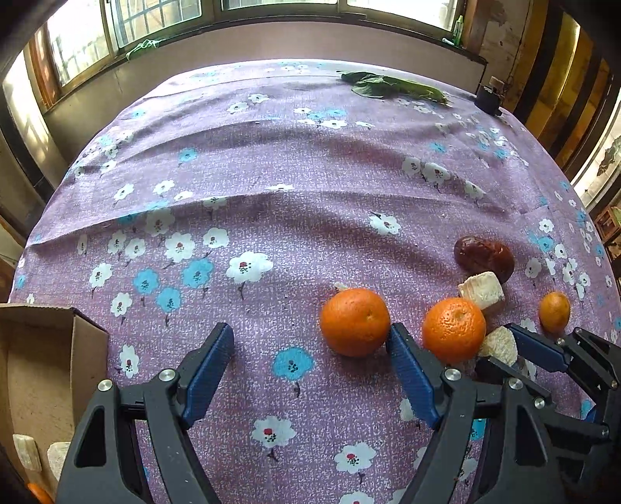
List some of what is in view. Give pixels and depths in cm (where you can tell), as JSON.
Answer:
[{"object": "cardboard box", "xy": [47, 349]}, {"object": "orange", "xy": [355, 322], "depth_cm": 10.4}]

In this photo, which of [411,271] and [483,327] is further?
[411,271]

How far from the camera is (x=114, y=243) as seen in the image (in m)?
0.148

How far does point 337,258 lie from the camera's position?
146 millimetres

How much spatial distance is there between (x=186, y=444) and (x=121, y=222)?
0.602 ft

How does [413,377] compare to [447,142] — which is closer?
[413,377]

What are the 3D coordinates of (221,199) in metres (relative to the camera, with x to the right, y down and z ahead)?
(-0.062, -0.043, 0.155)

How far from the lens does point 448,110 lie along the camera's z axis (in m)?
0.293

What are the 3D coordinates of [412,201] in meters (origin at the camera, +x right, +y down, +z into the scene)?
(0.079, -0.046, 0.167)

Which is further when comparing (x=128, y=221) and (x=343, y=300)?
(x=128, y=221)

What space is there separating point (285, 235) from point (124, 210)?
0.520 feet

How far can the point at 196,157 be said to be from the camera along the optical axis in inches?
7.88

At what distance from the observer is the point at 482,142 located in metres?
0.251

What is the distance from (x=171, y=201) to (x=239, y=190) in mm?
59

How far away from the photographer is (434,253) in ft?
0.479

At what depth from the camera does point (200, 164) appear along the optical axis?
0.194m

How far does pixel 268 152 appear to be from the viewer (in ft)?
0.652

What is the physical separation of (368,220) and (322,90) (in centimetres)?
26.6
